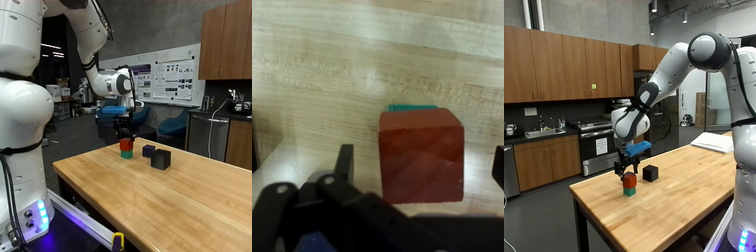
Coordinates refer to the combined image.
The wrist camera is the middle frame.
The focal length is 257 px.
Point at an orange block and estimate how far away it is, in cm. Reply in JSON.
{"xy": [421, 164], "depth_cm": 14.5}
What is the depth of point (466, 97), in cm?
23.5
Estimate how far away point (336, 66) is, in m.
0.236
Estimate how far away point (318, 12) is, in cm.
22.5
